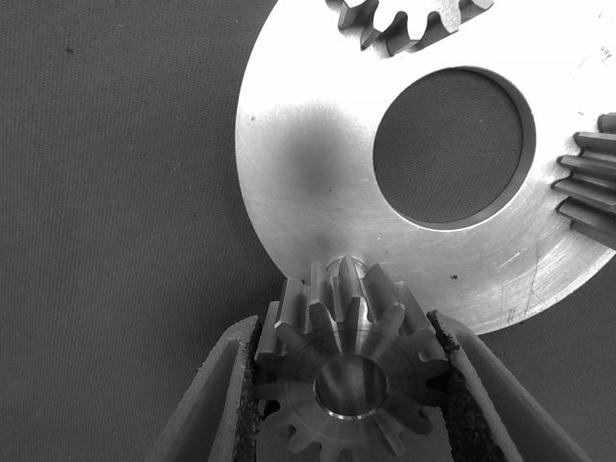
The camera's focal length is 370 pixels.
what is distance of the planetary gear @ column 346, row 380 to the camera 80 millimetres
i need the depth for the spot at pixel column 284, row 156 111 millimetres
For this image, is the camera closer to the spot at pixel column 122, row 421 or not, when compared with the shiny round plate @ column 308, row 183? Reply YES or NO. NO
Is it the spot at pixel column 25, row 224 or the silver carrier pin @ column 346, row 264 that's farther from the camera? The spot at pixel column 25, row 224
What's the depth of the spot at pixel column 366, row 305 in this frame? 76 millimetres
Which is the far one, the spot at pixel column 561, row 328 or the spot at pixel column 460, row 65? The spot at pixel column 561, row 328
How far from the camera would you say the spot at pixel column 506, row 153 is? 116 millimetres
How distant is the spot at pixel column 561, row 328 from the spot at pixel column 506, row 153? 71 millimetres
